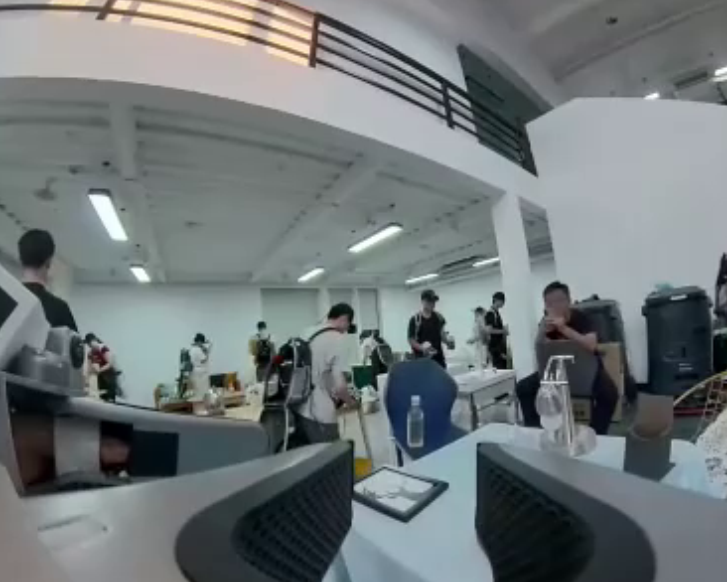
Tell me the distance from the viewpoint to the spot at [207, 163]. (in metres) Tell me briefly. From the lens, the spot at [207, 163] is about 2.47 meters away.
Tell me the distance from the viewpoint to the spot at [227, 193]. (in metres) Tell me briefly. From the lens, the spot at [227, 193] is about 3.04 meters away.
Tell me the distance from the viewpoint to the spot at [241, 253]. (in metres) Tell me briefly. From the lens, the spot at [241, 253] is about 4.97 meters away.
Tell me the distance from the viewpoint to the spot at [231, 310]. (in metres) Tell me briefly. From the lens, the spot at [231, 310] is about 6.03 meters away.
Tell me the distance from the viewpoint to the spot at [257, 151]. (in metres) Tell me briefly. From the lens, the spot at [257, 151] is about 2.41 meters away.
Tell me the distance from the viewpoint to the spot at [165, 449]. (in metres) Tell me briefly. From the lens, the spot at [165, 449] is about 0.11 meters away.
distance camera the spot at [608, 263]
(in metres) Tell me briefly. Along the camera's viewing axis, the spot at [608, 263] is 2.48 meters out.
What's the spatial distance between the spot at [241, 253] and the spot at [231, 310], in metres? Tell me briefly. As the crow flies, the spot at [241, 253] to the spot at [231, 310] is 1.61 meters.
